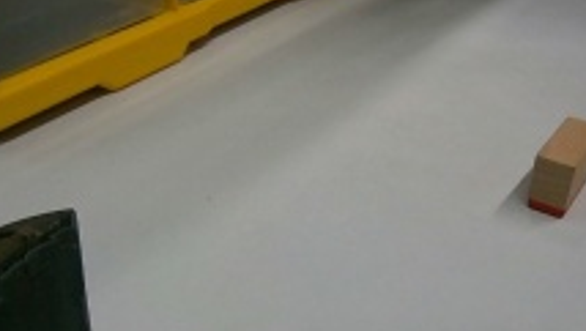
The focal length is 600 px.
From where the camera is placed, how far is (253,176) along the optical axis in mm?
262

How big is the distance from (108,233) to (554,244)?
17.0 cm

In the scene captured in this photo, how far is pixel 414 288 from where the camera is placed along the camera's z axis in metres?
0.20

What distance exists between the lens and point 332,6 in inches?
16.78

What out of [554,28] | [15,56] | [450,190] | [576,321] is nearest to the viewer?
[576,321]

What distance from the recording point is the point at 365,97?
1.036 feet

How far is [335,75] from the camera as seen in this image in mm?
338

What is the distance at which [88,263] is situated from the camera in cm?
22.0

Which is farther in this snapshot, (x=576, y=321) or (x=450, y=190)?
(x=450, y=190)

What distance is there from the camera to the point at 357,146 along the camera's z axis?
276 millimetres

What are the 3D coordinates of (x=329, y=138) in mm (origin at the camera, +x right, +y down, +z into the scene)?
(18, -12, 284)

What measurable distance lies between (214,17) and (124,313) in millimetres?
228

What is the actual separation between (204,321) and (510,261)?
110 millimetres

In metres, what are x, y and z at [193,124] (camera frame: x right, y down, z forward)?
(-0.049, -0.020, 0.303)

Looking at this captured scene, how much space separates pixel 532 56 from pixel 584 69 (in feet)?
0.10

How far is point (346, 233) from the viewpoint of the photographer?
0.741ft

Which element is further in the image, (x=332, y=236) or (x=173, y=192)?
(x=173, y=192)

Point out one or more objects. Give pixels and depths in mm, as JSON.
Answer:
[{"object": "block", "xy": [568, 165], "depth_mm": 211}]
